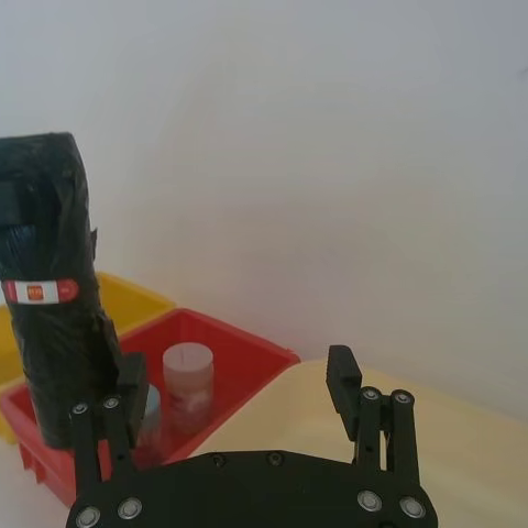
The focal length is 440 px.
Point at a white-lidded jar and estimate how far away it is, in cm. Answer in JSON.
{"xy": [188, 362], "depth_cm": 42.0}
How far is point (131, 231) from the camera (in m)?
0.705
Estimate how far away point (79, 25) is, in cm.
66.3
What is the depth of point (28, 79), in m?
0.794
